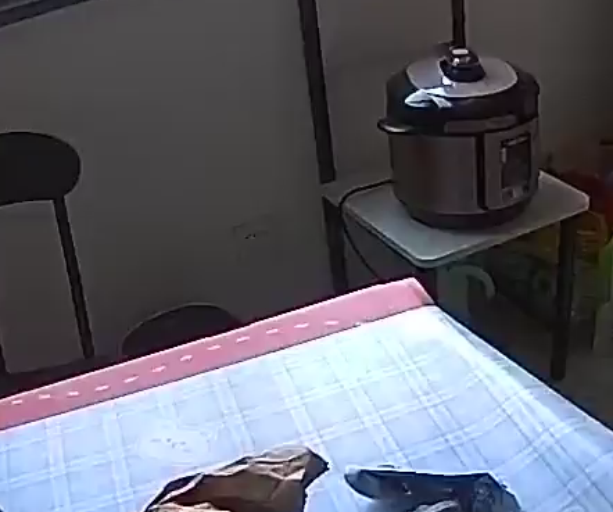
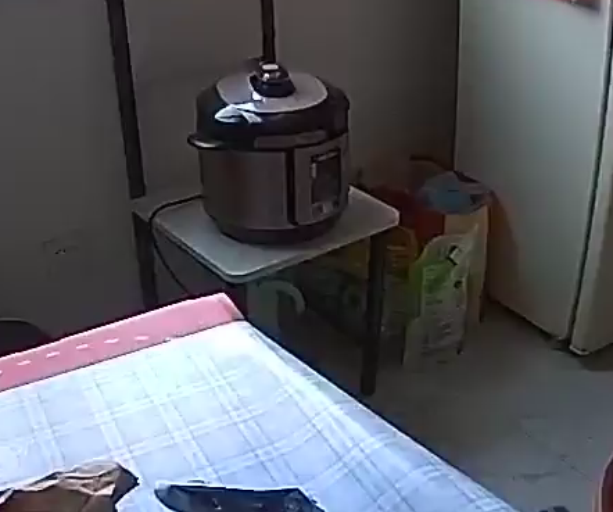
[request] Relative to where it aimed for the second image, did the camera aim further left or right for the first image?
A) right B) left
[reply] B) left
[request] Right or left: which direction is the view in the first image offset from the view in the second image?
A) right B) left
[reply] B) left
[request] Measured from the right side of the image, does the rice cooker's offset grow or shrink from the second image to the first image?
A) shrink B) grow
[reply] A) shrink
